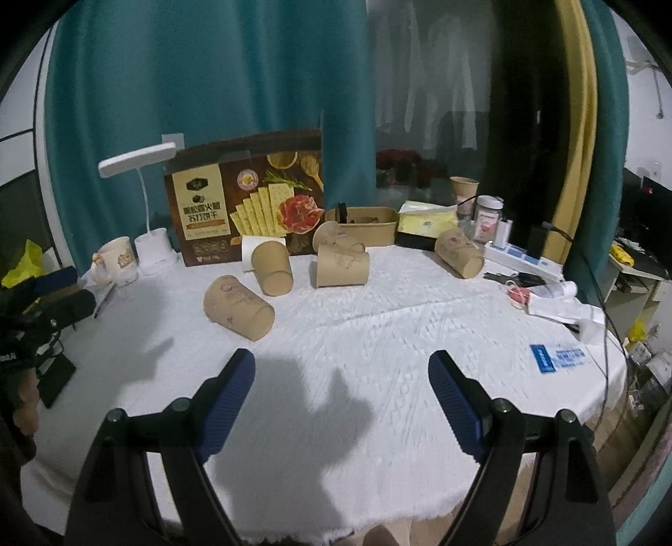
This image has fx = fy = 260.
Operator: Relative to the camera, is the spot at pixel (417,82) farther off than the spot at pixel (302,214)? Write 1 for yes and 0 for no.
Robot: 1
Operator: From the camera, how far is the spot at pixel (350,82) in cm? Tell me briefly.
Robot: About 41.5 cm.
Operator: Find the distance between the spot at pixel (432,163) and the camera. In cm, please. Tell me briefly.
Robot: Close to 107.0 cm.
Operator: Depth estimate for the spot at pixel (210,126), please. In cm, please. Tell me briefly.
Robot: Its depth is about 45.4 cm.
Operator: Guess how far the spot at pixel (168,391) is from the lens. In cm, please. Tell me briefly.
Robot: I'd estimate 24.7 cm.
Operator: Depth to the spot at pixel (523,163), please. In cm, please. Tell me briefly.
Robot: 78.2 cm from the camera.
